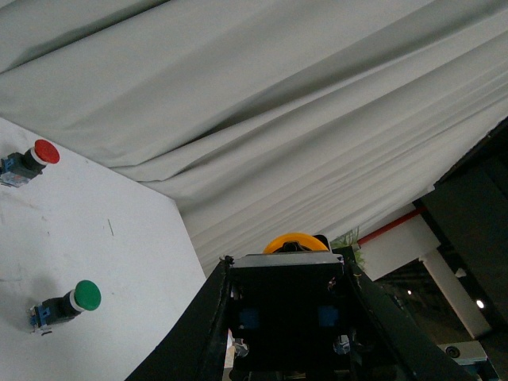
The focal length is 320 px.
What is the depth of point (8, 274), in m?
0.377
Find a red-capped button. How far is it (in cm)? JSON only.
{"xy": [46, 151], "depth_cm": 43.6}
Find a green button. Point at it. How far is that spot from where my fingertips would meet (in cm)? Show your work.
Where the fingertips would meet: pixel (282, 261), depth ≈ 10.2 cm
Green button: pixel (87, 294), depth ≈ 37.9 cm
Ahead = object depth - fingertip depth = 37.9 - 10.2 = 27.7 cm
Right of the fingertips ≈ -21.0 cm
Down from the fingertips ≈ 9.8 cm
Total distance = √(ahead² + right² + down²) = √(27.7² + (-21.0)² + 9.8²) = 36.1 cm
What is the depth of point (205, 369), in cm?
6.1
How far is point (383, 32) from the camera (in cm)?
64.7
